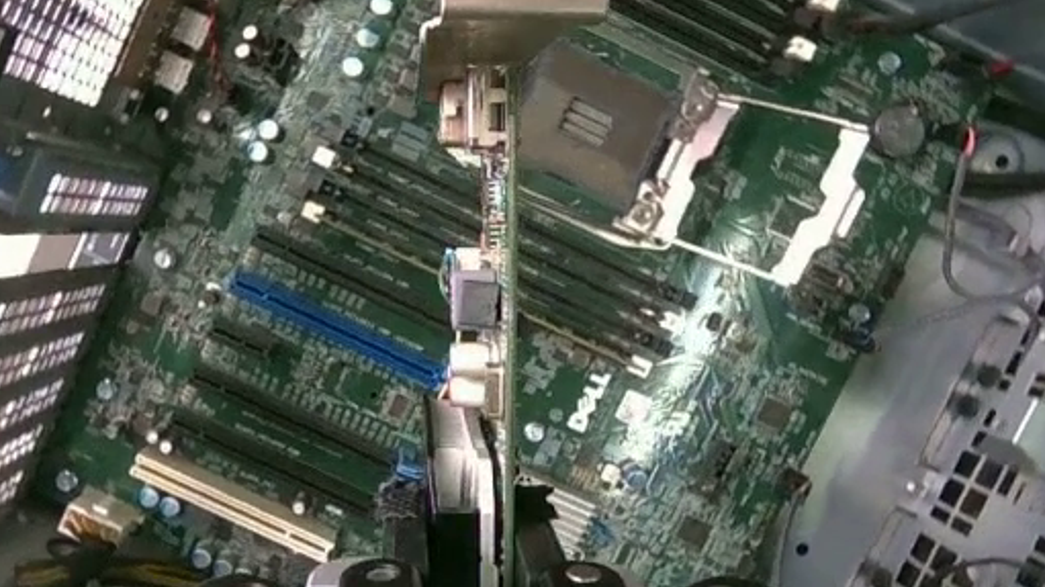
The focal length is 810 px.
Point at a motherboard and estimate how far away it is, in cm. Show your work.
Pixel: (262, 371)
Opposite edges: (161, 117), (837, 398)
Apparent size = √((837 - 161)² + (398 - 117)²) = 732 px
True size ≈ 29.6 cm
Distance from the camera = focal length × true size / apparent size = 810 × 29.6 / 732 = 32.8 cm
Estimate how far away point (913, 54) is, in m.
0.32
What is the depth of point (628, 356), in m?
0.31
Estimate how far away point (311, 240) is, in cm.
32.3
